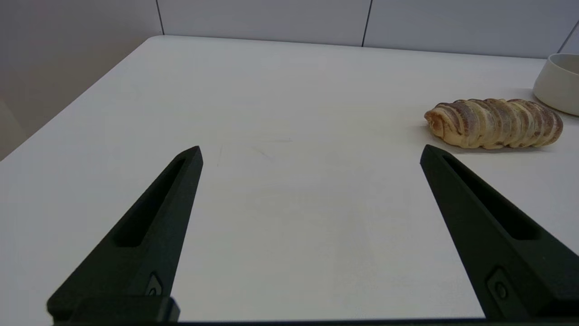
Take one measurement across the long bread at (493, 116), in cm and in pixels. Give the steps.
True size ~ 5.9 cm
Edges: (493, 98), (493, 149)
Size in the image = 149 - 98 = 51 px
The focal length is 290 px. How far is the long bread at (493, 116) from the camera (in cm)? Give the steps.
Distance from the camera = focal length * true size / size in the image = 290 * 5.9 / 51 = 33.5 cm
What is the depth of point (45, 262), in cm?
20.7
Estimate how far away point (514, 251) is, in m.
0.072
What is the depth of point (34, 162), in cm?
28.7
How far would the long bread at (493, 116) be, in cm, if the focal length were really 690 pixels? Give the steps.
Distance from the camera = focal length * true size / size in the image = 690 * 5.9 / 51 = 79.8 cm
